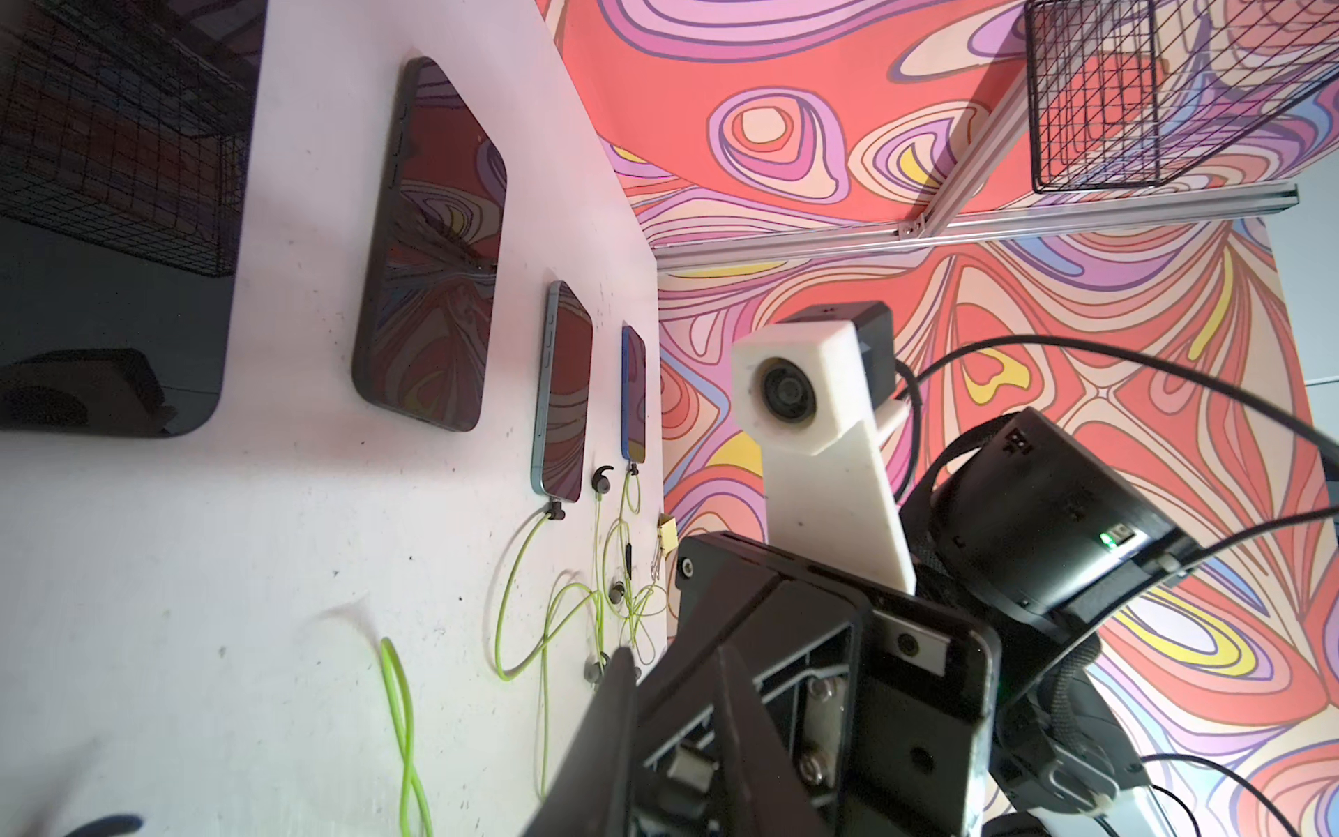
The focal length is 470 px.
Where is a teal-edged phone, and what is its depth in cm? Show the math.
Location: (566, 390)
Endpoints: (554, 500), (571, 289)
Span in pixels = √((571 − 554)² + (500 − 289)²) = 212 px
Physical span ≈ 15.0 cm
Depth = focal length × physical span ÷ span in pixels = 470 × 15.0 ÷ 212 = 33.3 cm
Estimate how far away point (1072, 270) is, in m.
0.73
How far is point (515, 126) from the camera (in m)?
0.30
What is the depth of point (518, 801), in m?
0.27
